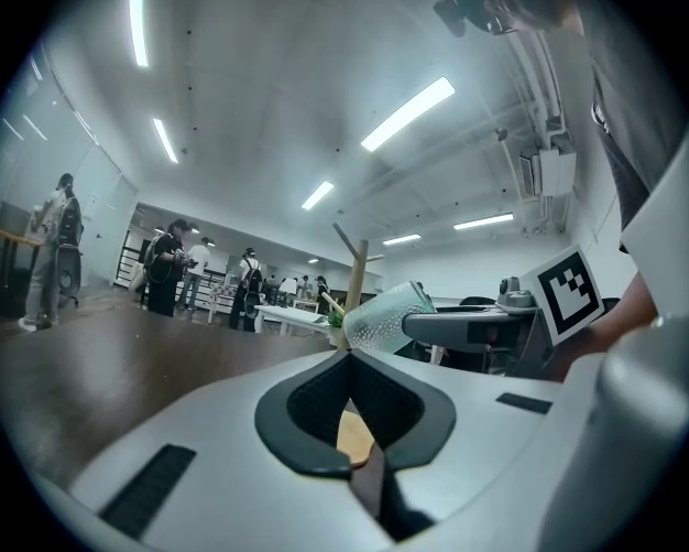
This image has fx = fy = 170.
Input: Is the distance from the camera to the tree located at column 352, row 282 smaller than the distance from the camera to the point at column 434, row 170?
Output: Yep.
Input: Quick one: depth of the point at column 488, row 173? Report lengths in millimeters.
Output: Approximately 2085 millimeters.
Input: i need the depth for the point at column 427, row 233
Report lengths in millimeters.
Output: Approximately 4534 millimeters.
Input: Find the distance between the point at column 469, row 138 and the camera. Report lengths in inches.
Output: Approximately 64.8 inches.
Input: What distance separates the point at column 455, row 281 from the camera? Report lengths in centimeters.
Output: Approximately 413.4 centimeters.
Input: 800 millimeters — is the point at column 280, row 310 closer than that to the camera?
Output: Nope.
